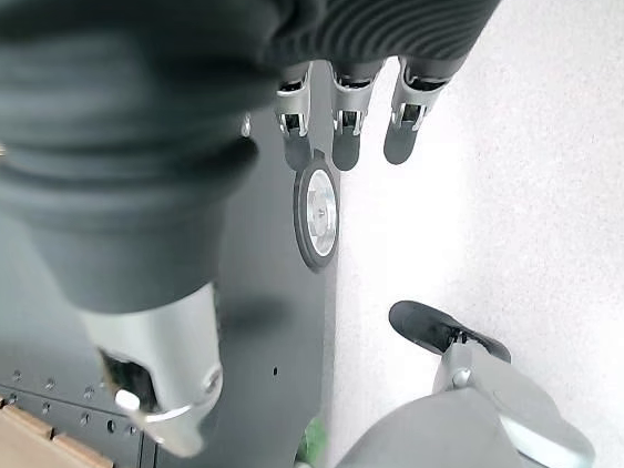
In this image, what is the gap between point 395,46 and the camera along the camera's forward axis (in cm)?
8.6

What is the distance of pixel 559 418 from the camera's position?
26.2cm

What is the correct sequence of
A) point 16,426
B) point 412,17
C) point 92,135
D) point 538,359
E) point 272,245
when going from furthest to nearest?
point 538,359, point 272,245, point 16,426, point 412,17, point 92,135

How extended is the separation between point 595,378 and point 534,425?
36.0 cm

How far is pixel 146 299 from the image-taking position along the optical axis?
0.063 m

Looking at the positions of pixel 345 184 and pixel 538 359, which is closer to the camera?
pixel 538 359

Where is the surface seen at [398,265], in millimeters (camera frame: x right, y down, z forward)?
(152, 56, 622)

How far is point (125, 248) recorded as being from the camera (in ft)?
0.186

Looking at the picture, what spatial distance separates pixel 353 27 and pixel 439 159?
2.007 ft

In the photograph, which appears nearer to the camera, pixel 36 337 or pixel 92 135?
pixel 92 135

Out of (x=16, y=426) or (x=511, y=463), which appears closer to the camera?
(x=511, y=463)

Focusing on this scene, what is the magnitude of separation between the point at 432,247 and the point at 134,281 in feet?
1.962

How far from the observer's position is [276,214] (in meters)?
0.419

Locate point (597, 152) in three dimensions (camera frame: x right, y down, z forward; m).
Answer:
(0.436, -0.124, 0.558)

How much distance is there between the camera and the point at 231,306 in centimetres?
32.3

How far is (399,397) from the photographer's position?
0.575 m

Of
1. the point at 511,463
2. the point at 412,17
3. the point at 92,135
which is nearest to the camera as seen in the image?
the point at 92,135

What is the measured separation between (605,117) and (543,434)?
0.546m

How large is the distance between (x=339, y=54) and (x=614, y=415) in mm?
635

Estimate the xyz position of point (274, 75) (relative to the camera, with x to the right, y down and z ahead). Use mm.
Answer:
(-7, -28, 63)

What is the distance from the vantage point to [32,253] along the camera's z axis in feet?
0.920

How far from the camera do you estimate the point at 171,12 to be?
0.144ft

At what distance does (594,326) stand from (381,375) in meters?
0.314
